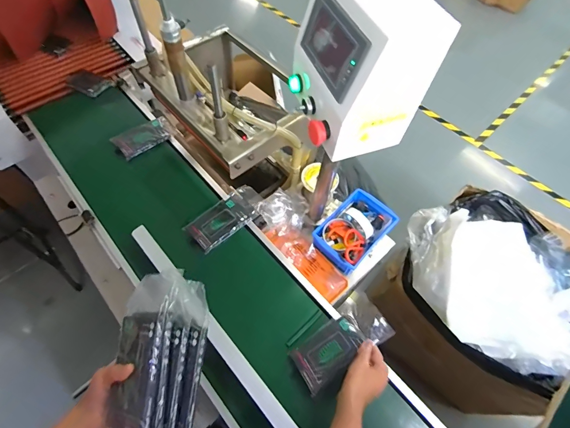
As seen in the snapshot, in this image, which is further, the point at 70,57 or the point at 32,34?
the point at 70,57

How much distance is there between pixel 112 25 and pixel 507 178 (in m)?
2.09

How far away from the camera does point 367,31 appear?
37.0 cm

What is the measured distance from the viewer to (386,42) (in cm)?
35.0

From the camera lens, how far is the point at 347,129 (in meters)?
0.45

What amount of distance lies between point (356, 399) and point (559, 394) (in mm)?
530

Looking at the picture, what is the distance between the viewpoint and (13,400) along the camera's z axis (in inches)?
47.23

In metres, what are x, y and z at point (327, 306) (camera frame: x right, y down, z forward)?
(0.088, 0.192, 0.696)

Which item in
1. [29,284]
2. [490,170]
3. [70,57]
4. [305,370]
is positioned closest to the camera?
[305,370]

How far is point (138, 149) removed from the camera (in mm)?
849

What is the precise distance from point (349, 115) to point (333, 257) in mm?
451

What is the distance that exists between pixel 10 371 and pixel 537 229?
192.9 centimetres

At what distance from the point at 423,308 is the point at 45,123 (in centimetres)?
123.3

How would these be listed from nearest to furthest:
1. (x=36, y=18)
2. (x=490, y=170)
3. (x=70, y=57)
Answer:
(x=36, y=18)
(x=70, y=57)
(x=490, y=170)

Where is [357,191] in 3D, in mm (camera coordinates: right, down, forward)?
(196, -61, 889)

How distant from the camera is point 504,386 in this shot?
3.224 feet

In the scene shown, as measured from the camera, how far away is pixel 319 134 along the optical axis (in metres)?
0.47

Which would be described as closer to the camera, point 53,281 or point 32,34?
point 32,34

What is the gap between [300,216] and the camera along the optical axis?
0.88 meters

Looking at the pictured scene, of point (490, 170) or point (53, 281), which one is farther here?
point (490, 170)

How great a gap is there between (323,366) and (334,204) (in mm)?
435

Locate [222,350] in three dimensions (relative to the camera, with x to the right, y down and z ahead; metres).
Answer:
(-0.119, 0.256, 0.625)

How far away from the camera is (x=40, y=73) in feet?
3.28
